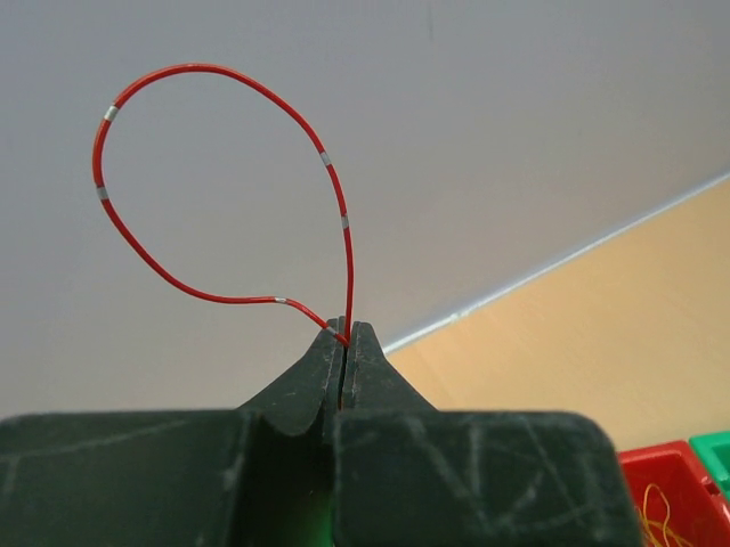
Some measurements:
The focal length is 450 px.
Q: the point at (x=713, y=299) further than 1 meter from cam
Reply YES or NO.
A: NO
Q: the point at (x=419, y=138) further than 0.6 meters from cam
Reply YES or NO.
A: NO
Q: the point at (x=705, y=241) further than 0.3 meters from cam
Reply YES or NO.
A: YES
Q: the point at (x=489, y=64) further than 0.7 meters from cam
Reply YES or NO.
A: NO
